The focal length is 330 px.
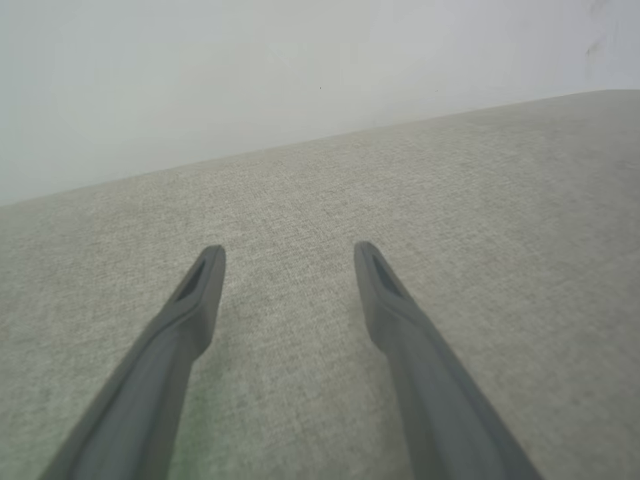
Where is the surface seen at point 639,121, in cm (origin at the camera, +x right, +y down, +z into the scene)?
(29.3, -10.8, 29.1)

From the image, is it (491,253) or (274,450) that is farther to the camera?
(491,253)

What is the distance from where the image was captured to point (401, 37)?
0.444 m

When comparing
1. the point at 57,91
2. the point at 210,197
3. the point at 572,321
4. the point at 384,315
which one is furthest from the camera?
the point at 57,91

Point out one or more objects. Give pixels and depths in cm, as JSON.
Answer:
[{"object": "white wall", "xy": [213, 81], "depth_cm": 38.6}]

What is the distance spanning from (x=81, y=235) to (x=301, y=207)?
125mm

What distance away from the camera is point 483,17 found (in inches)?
18.68

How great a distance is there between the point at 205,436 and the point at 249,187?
6.00 inches

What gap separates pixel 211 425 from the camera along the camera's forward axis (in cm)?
9.2

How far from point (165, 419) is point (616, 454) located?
0.112 metres

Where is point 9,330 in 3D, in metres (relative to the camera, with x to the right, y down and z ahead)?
(-0.123, 0.036, 0.120)

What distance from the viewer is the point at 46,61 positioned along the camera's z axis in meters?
0.315

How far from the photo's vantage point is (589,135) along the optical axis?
10.18 inches

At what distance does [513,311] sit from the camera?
0.396ft

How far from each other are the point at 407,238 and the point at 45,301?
0.164 metres

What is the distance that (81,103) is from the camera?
0.347 meters

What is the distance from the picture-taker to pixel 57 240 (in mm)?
174

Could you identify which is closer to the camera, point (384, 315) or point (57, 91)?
point (384, 315)
